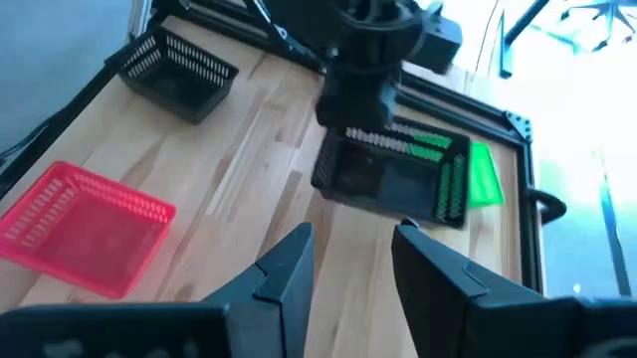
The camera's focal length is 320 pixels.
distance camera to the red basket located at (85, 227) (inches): 16
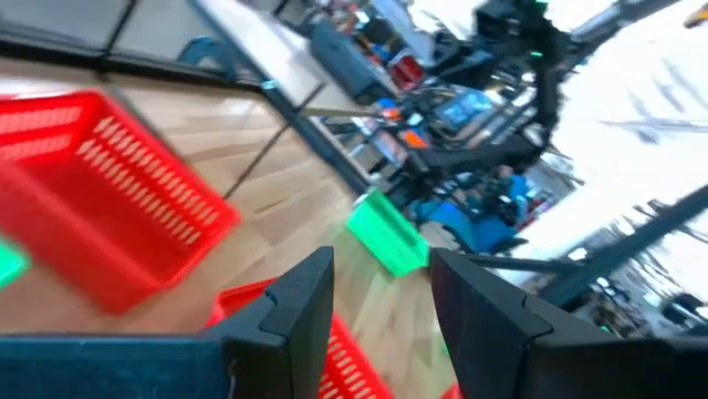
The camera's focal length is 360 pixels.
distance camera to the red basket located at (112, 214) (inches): 11
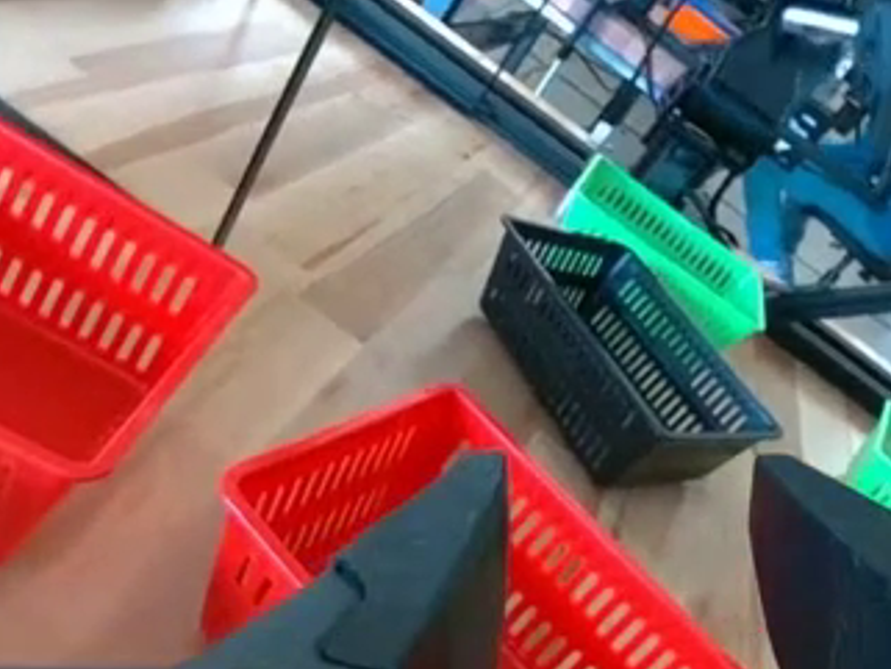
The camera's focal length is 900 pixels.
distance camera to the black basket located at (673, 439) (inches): 17
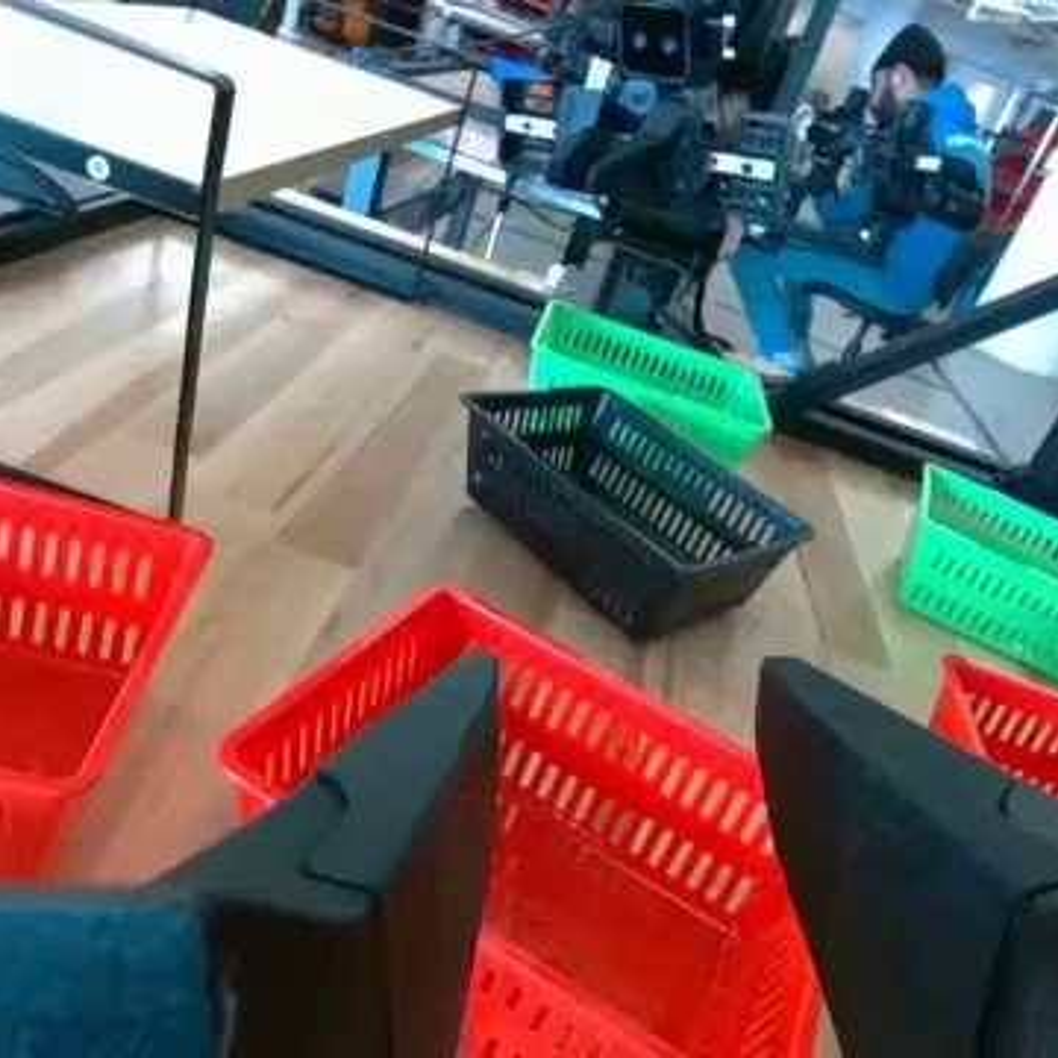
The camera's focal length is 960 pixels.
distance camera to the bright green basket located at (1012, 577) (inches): 21
